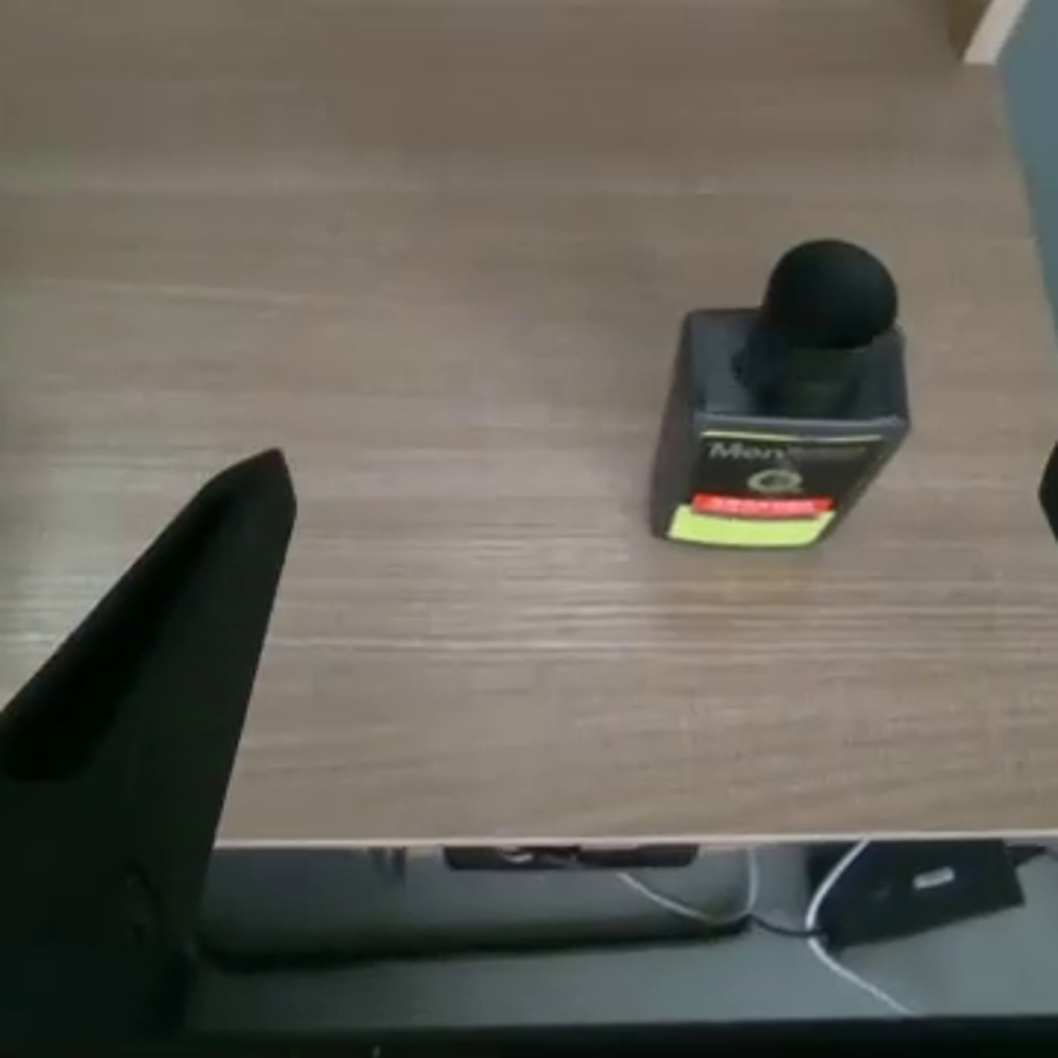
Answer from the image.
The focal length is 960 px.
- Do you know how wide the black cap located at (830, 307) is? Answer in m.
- It measures about 0.027 metres.
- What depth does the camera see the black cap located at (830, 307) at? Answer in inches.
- Roughly 9.0 inches from the viewpoint.
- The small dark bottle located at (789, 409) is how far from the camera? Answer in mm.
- Roughly 248 millimetres from the viewpoint.
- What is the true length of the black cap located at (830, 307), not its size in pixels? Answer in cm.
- Somewhere around 4.4 centimetres.
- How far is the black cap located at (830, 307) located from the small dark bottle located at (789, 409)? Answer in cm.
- It comes to 3.0 centimetres.
